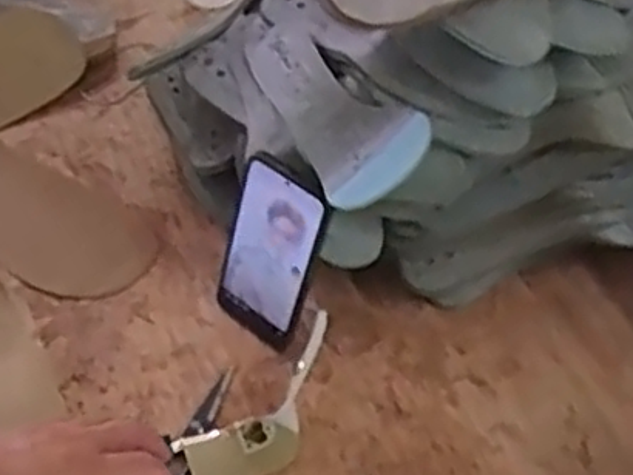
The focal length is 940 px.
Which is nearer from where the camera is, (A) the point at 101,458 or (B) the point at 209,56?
(A) the point at 101,458

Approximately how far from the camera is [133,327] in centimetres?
80.0

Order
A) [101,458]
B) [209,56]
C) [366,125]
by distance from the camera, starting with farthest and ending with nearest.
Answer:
[209,56] > [366,125] > [101,458]

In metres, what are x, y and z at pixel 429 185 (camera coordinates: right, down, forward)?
(0.082, -0.038, 0.688)

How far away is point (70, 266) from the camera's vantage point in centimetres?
83.1

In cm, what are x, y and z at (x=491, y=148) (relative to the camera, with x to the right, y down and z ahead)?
(12.3, -6.3, 67.3)

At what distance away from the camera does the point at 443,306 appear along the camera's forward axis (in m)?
0.789

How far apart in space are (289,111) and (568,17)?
8.27 inches

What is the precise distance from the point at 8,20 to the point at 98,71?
4.10 inches

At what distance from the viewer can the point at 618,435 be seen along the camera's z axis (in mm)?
756

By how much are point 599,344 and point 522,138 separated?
0.719ft

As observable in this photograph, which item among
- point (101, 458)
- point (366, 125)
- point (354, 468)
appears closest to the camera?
point (101, 458)

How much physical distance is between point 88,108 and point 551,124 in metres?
0.466

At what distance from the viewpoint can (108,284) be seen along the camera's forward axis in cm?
82.3

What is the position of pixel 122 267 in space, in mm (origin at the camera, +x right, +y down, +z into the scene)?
(-173, 27, 830)

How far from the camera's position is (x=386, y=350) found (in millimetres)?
787

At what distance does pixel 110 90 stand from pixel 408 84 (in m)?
0.394

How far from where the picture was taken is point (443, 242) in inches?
29.31

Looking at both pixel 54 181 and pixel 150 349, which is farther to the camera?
pixel 54 181

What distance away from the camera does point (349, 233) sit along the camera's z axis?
0.721 meters

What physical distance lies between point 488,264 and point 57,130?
1.446 ft

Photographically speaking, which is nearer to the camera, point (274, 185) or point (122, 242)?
point (274, 185)

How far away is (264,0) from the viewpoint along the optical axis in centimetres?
78.8
